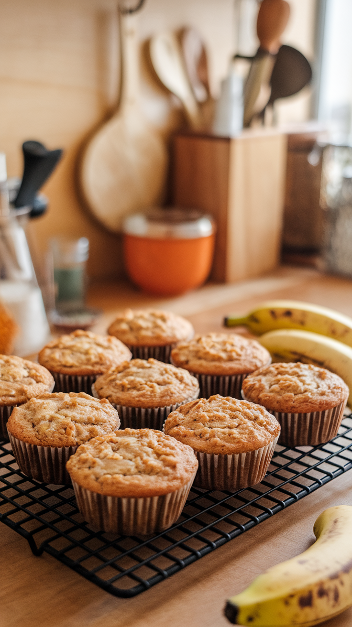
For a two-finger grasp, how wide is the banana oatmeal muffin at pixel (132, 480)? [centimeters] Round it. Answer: It measures about 7 cm.
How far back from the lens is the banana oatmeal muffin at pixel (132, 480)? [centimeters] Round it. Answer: Somewhere near 58 cm.
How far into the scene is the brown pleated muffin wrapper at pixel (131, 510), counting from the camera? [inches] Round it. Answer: Depth: 23 in.
